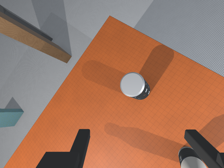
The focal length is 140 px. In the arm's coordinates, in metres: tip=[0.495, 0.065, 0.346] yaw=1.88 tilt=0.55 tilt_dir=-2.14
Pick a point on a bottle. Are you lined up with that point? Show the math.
Bottle: at (189, 158)
Going straight down, the gripper lands at: (159, 116)
Error right in the image ≈ 0.063 m
Error up in the image ≈ -0.083 m
Image right, in the arm's axes = (cos(yaw), sin(yaw)) = (cos(1.88), sin(1.88)) = (-0.304, 0.953)
Image up, in the arm's axes = (-sin(yaw), cos(yaw)) = (-0.953, -0.304)
Move = error right · image right + error up · image up = 0.063 · (-0.304, 0.953) + (-0.083) · (-0.953, -0.304) = (0.060, 0.085) m
New position = tip + move = (0.495, 0.065) + (0.060, 0.085) = (0.555, 0.150) m
Distance to move = √(0.060² + 0.085²) = 0.104 m
Lined up (within 0.02 m)? 0.104 ≥ 0.02, so no
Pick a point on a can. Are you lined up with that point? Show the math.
Can: at (135, 86)
Going straight down, the gripper lands at: (159, 116)
Error right in the image ≈ -0.050 m
Error up in the image ≈ 0.079 m
Image right, in the arm's axes = (cos(yaw), sin(yaw)) = (cos(1.88), sin(1.88)) = (-0.304, 0.953)
Image up, in the arm's axes = (-sin(yaw), cos(yaw)) = (-0.953, -0.304)
Move = error right · image right + error up · image up = -0.050 · (-0.304, 0.953) + 0.079 · (-0.953, -0.304) = (-0.060, -0.072) m
New position = tip + move = (0.495, 0.065) + (-0.060, -0.072) = (0.435, -0.007) m
Distance to move = √((-0.060)² + (-0.072)²) = 0.094 m
Lined up (within 0.02 m)? 0.094 ≥ 0.02, so no
